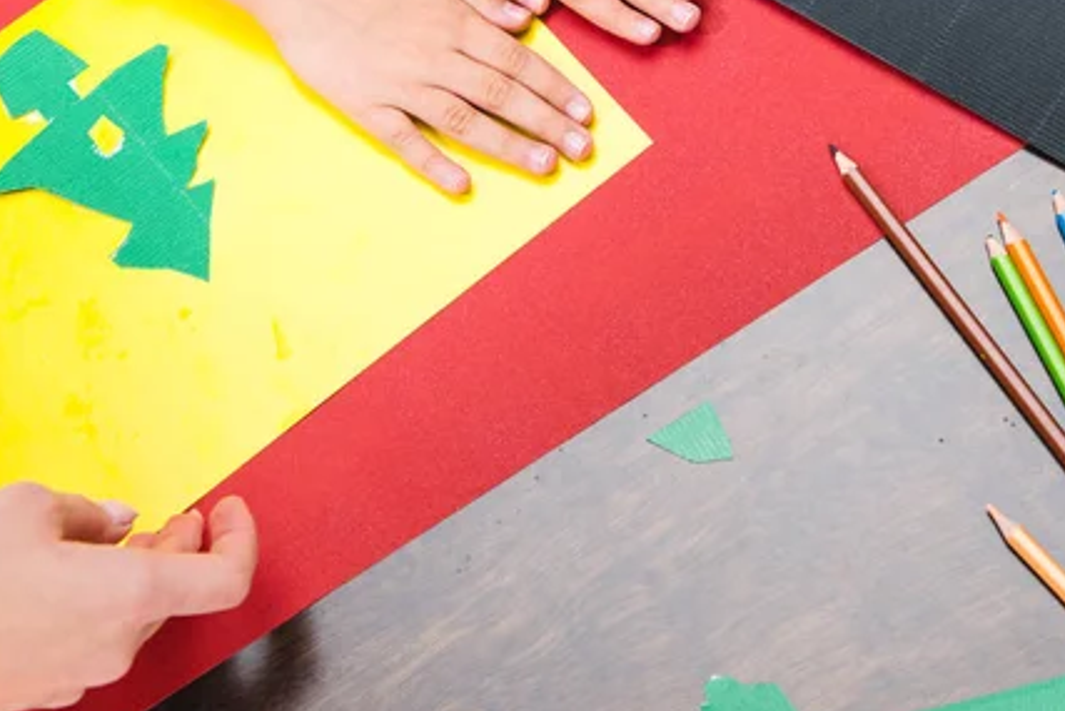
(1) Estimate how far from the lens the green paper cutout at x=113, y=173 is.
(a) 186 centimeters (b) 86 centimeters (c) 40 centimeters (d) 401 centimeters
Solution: (b) 86 centimeters
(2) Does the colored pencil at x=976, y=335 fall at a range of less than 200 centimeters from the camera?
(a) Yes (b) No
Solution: (a) Yes
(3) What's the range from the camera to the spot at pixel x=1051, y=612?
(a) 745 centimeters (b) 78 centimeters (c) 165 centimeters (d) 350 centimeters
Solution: (b) 78 centimeters
